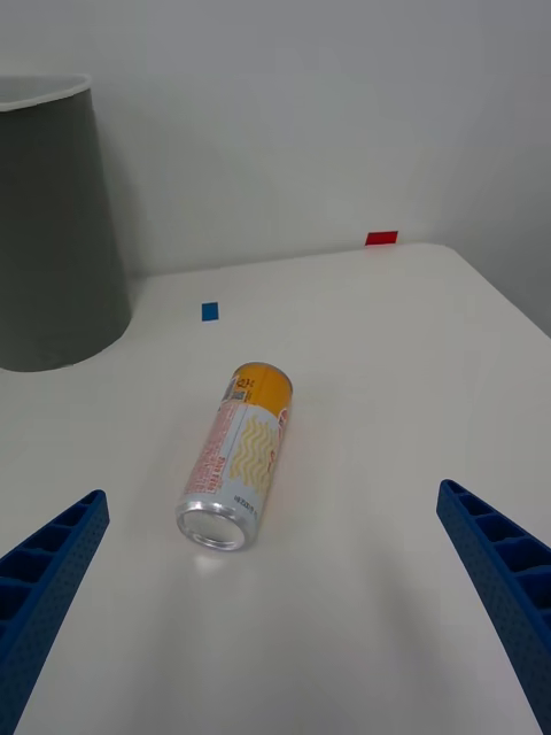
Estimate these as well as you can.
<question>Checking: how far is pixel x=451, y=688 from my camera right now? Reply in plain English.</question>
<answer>The range from the camera to pixel x=451, y=688 is 23.0 centimetres.</answer>
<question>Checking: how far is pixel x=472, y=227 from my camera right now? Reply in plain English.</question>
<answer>The range from the camera to pixel x=472, y=227 is 62.4 centimetres.</answer>
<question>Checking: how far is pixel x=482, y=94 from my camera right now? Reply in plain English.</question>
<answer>The range from the camera to pixel x=482, y=94 is 51.3 centimetres.</answer>
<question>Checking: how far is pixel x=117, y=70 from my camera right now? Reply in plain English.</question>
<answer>The range from the camera to pixel x=117, y=70 is 44.8 centimetres.</answer>
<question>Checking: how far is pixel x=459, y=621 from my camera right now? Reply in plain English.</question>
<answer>The range from the camera to pixel x=459, y=621 is 25.4 centimetres.</answer>
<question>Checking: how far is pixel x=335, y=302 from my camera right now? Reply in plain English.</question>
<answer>The range from the camera to pixel x=335, y=302 is 51.6 centimetres.</answer>
